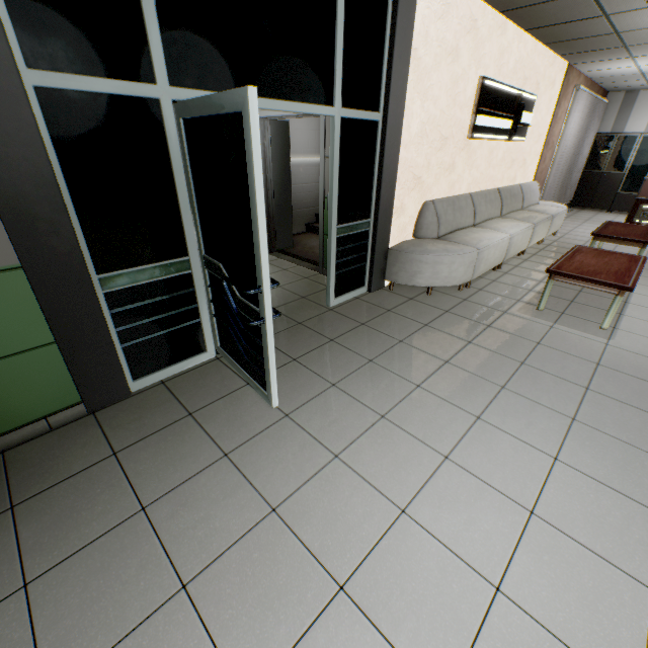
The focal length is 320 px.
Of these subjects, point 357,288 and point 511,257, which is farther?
point 511,257

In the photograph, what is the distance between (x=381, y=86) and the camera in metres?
3.34

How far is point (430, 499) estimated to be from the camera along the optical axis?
6.02 feet

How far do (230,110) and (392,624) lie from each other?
8.16 feet

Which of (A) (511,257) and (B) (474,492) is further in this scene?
(A) (511,257)

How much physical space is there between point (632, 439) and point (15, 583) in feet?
11.9

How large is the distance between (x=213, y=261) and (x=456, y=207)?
12.8ft

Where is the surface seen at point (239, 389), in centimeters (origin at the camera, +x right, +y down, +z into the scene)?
(-69, 53, 263)

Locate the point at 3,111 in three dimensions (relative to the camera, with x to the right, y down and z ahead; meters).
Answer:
(-1.57, -1.04, 1.58)

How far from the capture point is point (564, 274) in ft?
12.0

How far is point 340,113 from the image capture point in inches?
121

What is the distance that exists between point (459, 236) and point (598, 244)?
162 inches

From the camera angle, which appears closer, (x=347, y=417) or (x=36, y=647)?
(x=36, y=647)

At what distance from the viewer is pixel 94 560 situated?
1542 mm

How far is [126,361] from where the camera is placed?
2.46 meters

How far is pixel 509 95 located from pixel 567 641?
21.6 ft

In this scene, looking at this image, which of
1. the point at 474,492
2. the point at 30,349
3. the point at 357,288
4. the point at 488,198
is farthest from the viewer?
the point at 488,198

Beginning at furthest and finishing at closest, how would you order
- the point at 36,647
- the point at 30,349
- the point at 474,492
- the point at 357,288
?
the point at 357,288
the point at 30,349
the point at 474,492
the point at 36,647

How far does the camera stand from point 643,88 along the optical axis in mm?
9109

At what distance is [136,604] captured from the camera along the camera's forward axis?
55.0 inches

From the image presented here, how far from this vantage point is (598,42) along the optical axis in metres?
5.27

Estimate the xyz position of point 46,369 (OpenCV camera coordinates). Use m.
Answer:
(-1.81, 0.29, 2.11)

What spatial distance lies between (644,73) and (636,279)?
7.55m
